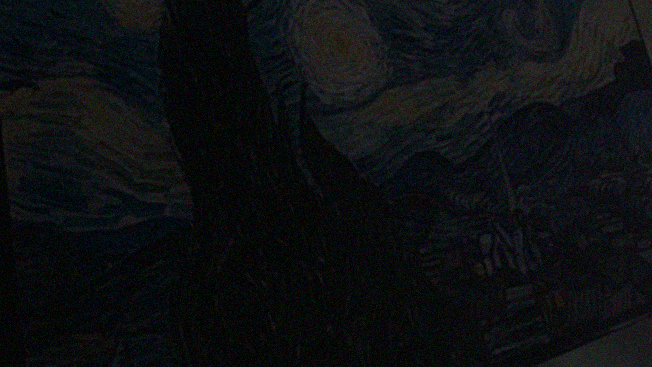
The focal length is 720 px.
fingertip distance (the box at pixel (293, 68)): 85 millimeters.
